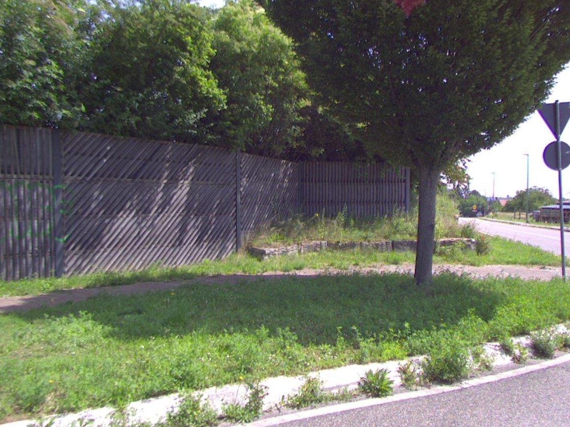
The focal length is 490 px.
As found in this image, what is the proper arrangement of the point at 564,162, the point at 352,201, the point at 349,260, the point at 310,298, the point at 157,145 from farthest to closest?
the point at 352,201 > the point at 349,260 > the point at 157,145 > the point at 564,162 > the point at 310,298

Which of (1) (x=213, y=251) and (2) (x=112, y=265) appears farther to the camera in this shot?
(1) (x=213, y=251)

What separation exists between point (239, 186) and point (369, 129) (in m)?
4.72

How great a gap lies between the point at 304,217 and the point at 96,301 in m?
10.1

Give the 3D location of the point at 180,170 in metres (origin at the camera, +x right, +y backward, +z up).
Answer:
(-2.60, -12.25, 1.02)

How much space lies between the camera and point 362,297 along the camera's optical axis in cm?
728

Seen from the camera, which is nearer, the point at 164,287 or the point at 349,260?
the point at 164,287

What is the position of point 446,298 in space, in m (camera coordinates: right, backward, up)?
(2.25, -6.84, -1.14)

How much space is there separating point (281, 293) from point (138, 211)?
5375 mm

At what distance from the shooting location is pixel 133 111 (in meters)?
11.2

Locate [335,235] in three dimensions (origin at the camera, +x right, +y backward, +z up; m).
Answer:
(1.59, -15.54, -0.68)

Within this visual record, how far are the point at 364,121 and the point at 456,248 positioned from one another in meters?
7.52

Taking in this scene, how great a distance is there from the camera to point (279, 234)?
563 inches

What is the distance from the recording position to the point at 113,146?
10.9m

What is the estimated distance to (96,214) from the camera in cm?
1059

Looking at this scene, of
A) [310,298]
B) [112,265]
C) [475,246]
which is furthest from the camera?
[475,246]

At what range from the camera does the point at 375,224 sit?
1616 centimetres

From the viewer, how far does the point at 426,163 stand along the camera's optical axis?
8496mm

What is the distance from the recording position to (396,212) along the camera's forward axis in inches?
652

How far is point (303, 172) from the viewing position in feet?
56.7

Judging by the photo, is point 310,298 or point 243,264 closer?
point 310,298

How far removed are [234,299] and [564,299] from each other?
4598 mm

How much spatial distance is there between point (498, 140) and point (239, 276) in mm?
5727
